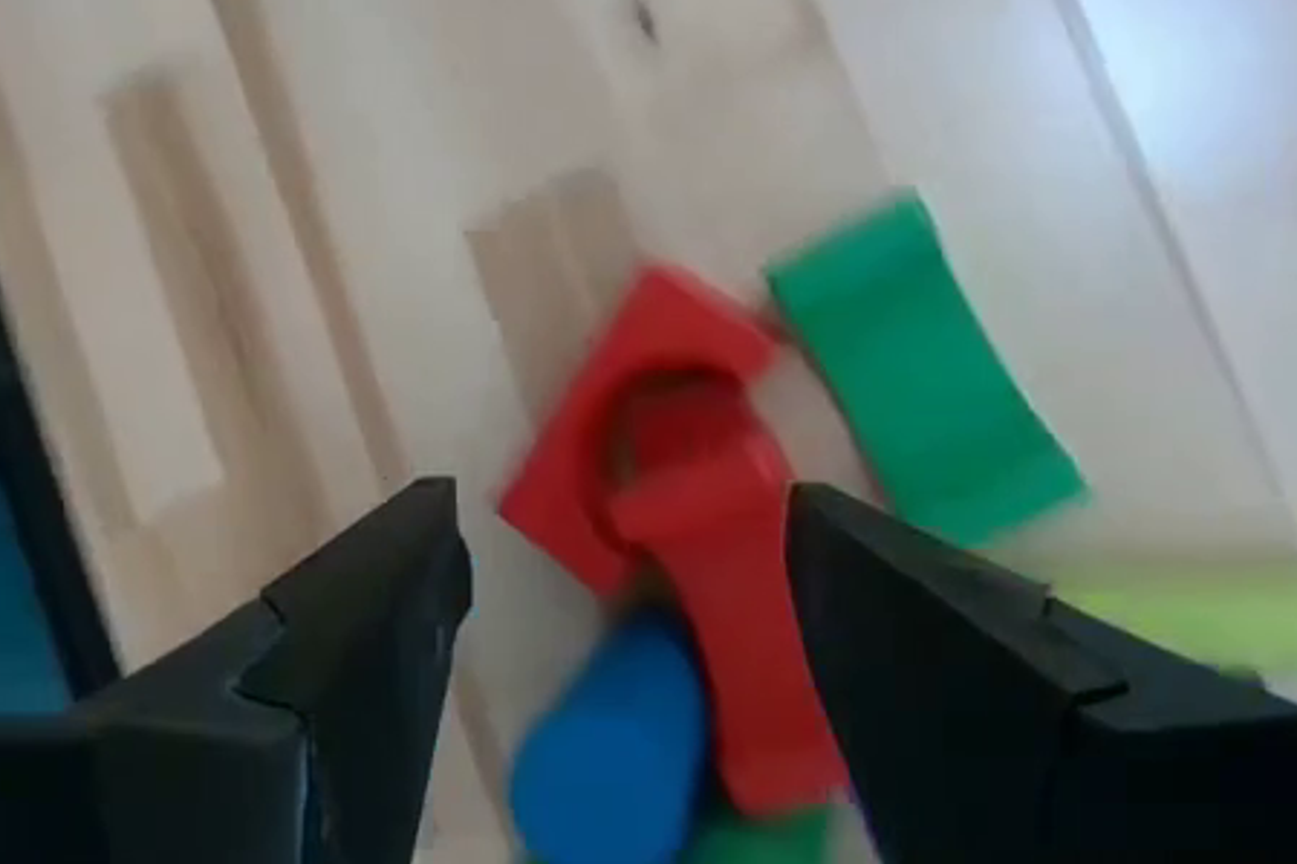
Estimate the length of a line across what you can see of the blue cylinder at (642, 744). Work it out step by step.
Real span ≈ 3.1 cm
Opposite edges: (524, 744), (706, 744)
Span in the image = 706 − 524 = 182 px
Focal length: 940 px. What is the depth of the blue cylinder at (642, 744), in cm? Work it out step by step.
Depth = focal length × real span / span in the image = 940 × 3.1 / 182 = 16.0 cm
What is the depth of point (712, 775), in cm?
16.4
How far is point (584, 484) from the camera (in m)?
0.182
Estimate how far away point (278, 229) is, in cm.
23.5
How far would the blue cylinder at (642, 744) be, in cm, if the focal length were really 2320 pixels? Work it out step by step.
Depth = focal length × real span / span in the image = 2320 × 3.1 / 182 = 39.5 cm
